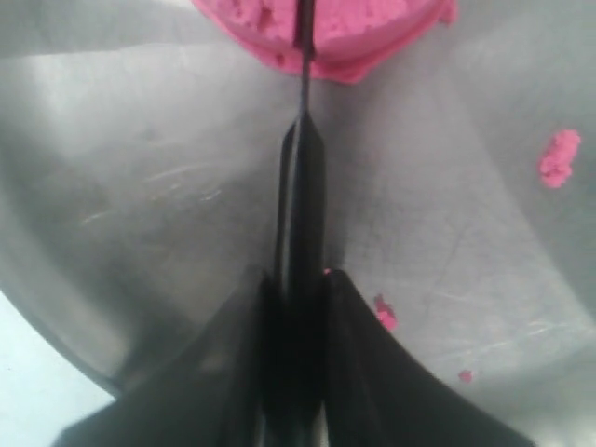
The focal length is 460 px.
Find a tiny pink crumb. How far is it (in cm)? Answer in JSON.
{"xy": [555, 162], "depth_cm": 12.0}
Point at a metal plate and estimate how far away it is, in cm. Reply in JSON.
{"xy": [143, 126], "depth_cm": 12.3}
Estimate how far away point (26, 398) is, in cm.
14.7
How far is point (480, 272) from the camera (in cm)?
12.6
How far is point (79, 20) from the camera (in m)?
0.119
